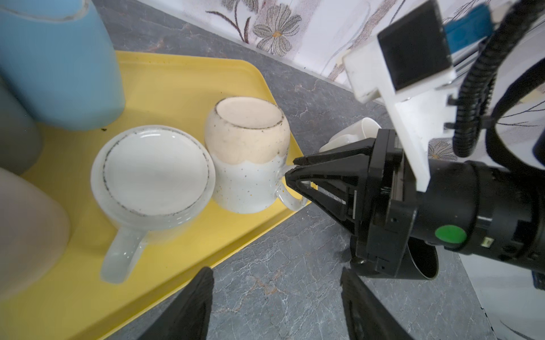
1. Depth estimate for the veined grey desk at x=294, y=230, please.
Looks like 28.7 cm.
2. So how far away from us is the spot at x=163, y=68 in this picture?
The depth is 27.0 cm.
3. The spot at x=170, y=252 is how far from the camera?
The spot at x=170, y=252 sits about 19.5 cm away.
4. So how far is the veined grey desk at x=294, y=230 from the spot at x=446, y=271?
Around 45.9 cm.
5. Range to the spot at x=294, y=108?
Its depth is about 39.8 cm.
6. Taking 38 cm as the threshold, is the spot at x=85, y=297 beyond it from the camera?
No.
